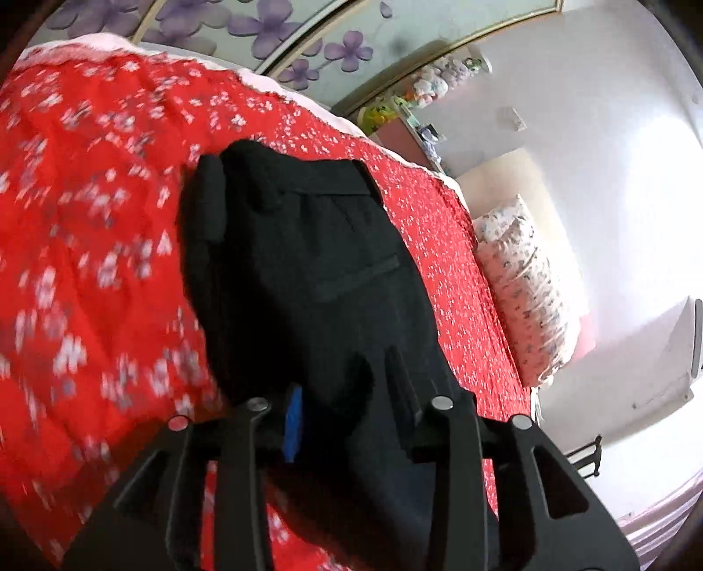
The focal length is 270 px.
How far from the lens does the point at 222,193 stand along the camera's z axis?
0.403ft

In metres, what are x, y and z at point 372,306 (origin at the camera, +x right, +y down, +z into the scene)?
(0.012, 0.011, 0.152)

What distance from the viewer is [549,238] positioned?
4.219 ft

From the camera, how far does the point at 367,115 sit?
1474mm

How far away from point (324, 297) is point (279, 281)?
25mm

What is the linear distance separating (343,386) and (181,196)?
121 millimetres

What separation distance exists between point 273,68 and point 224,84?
132.1 cm

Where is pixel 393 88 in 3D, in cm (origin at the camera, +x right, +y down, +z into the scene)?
(27.6, -128.1, 137.5)

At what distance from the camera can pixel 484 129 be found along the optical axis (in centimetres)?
134.9

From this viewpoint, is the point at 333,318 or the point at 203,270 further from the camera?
the point at 333,318

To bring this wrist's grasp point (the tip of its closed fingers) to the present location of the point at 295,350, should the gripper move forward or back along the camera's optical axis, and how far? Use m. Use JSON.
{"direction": "back", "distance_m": 0.020}

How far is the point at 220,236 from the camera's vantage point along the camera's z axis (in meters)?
0.12

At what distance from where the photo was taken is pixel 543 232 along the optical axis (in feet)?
4.24

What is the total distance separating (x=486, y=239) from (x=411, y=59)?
50.41 inches

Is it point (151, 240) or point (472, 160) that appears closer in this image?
point (151, 240)

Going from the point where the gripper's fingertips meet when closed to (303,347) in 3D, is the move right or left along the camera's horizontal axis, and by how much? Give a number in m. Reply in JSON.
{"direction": "left", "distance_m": 0.020}

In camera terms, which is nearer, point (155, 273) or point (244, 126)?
point (155, 273)

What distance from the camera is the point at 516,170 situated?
1.28 metres

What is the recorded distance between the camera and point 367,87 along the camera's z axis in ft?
4.78

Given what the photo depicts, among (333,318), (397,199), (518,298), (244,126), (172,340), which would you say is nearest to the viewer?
(172,340)

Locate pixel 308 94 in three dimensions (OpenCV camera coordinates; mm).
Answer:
(-260, -1174, 1317)

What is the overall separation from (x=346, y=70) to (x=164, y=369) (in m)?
1.75

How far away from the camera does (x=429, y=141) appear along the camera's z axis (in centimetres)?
132.4

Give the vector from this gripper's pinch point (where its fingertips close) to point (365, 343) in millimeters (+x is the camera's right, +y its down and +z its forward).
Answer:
(8, -6, 5)

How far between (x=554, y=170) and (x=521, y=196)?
0.35m

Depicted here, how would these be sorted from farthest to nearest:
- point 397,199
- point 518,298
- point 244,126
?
1. point 518,298
2. point 397,199
3. point 244,126

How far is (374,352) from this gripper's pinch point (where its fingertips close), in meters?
0.01
